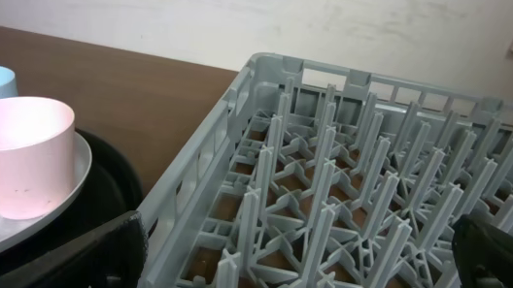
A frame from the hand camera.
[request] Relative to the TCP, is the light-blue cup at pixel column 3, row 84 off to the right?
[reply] no
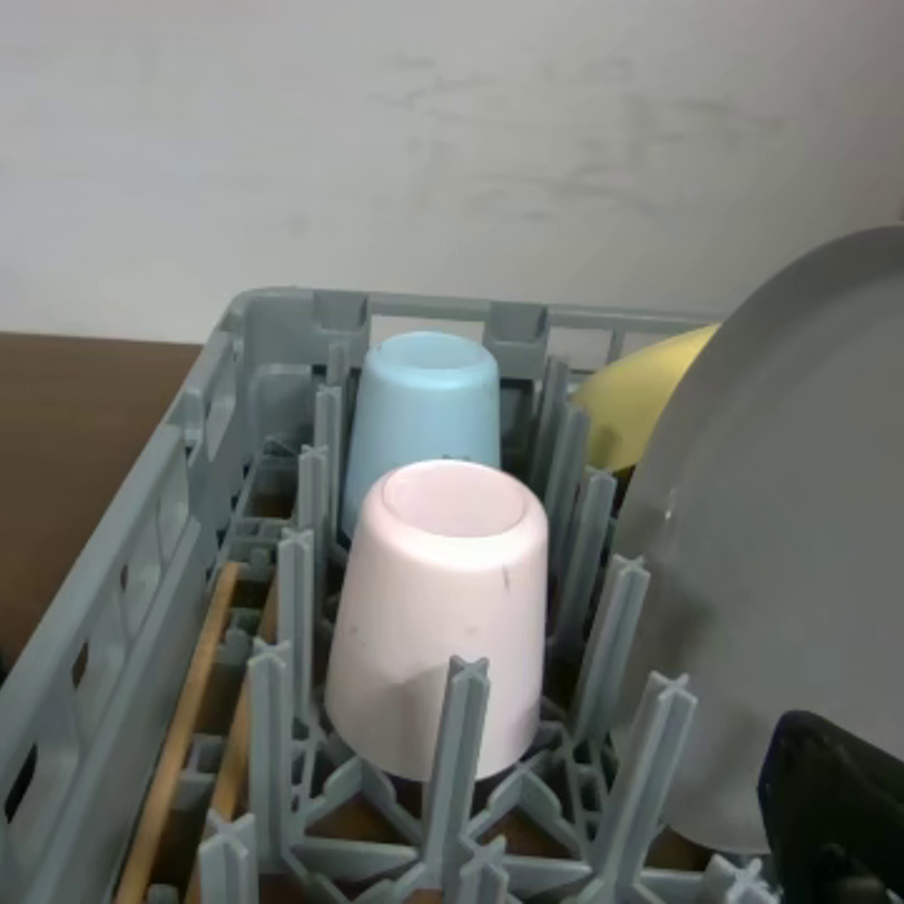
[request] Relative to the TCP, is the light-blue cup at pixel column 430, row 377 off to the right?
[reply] yes
